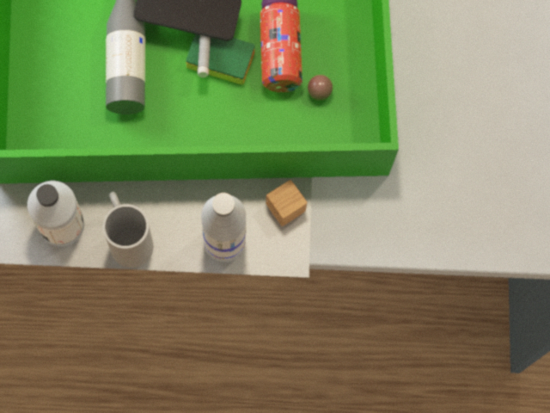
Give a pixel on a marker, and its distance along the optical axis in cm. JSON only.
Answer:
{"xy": [204, 56], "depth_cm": 185.7}

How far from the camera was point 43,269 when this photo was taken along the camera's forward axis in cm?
264.1

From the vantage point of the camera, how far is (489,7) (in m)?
1.96

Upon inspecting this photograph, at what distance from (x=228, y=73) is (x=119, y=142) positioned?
199 millimetres

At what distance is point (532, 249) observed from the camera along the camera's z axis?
6.042 ft

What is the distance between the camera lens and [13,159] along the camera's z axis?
68.59 inches

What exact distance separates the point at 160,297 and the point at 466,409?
2.304 feet

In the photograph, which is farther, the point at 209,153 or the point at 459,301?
the point at 459,301

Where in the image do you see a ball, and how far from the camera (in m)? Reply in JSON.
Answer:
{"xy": [320, 87], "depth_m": 1.864}

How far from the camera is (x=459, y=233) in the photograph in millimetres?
1845

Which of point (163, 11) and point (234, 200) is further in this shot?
point (163, 11)

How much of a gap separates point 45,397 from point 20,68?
911mm

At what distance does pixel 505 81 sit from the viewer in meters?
1.92

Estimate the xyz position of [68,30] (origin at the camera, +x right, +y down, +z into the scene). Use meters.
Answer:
(-0.329, -0.280, 1.921)

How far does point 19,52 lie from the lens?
190.7 centimetres

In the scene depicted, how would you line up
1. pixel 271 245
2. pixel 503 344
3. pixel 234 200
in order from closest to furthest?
pixel 234 200 < pixel 271 245 < pixel 503 344

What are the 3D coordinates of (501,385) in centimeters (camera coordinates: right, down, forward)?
(48.8, 38.6, 259.7)

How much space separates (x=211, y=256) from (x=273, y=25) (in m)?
0.37

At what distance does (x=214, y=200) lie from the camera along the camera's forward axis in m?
1.64
